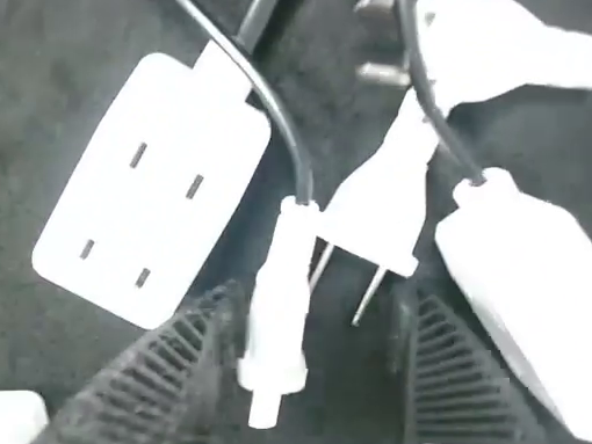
(1) In this picture, how far from the camera is the spot at pixel <33, 388>? (in meters)
Solution: 0.132 metres
(2) Estimate how far from the lens the spot at pixel <367, 104> is. (in meters)
Solution: 0.117 metres
(3) Work out how far the spot at pixel <84, 14> is from the camera's viewpoint. (in meters)
Solution: 0.110 metres
(4) For this image, is the spot at pixel <161, 300> less than 0.2 metres away from the camera?
Solution: yes
(5) Where along the depth axis is the spot at pixel <110, 217>, counting from the camera? (in meters)
Solution: 0.109 metres
(6) Tell me the distance from the viewpoint to the spot at pixel <419, 438>. (in meters)
Solution: 0.083 metres
(7) How far is the spot at pixel <450, 333> from where the picture was taken? (in meters)
Solution: 0.105 metres
(8) I'm wondering how far the spot at pixel <110, 217> is from the spot at pixel <33, 388>. (in meters)
Solution: 0.057 metres
